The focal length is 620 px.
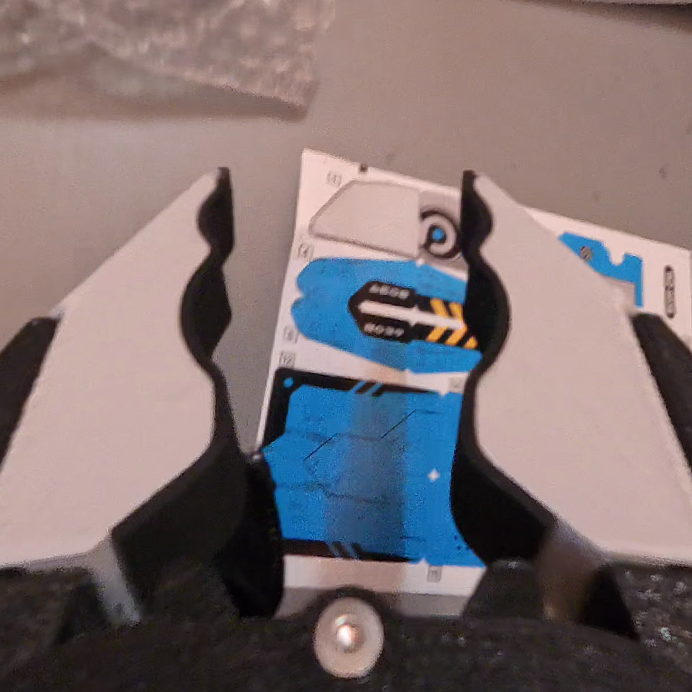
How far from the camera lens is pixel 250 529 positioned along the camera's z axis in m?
0.187

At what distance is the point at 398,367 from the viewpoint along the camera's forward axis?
204mm

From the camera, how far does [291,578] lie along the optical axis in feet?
0.627

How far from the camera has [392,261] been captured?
8.07 inches

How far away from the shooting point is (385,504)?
0.202 metres

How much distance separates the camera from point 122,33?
0.521 ft
